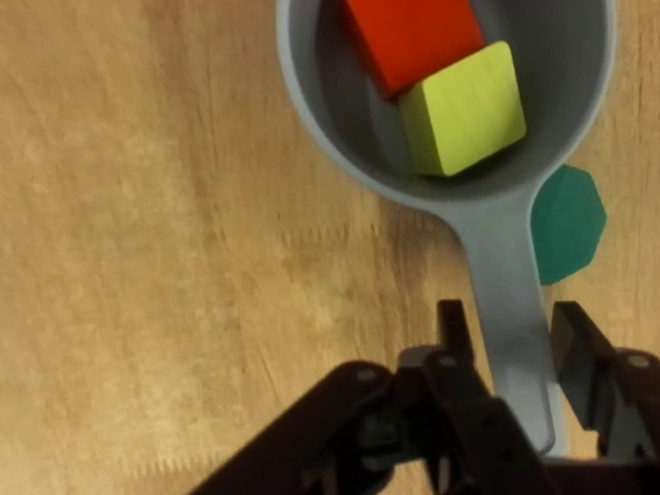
Operator: False or true: from the camera, it is false that the cup is left of the orange block located at (415, 34)?
Robot: True.
Operator: Which half of the photo would you search to find the handle, right or left?
Robot: Right.
Operator: Would nudging the camera rightward bring the cup closer to the middle of the view?
Robot: Yes.
Operator: If something is placed just right of the green block located at (568, 215) in the picture, is it on the side of the green block located at (568, 215) that faces the orange block located at (415, 34)?
Robot: No.
